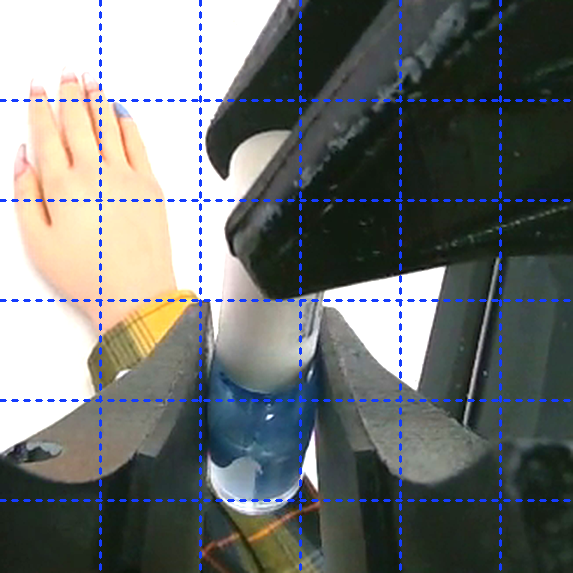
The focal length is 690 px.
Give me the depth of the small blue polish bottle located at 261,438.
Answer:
Maybe 117 mm.
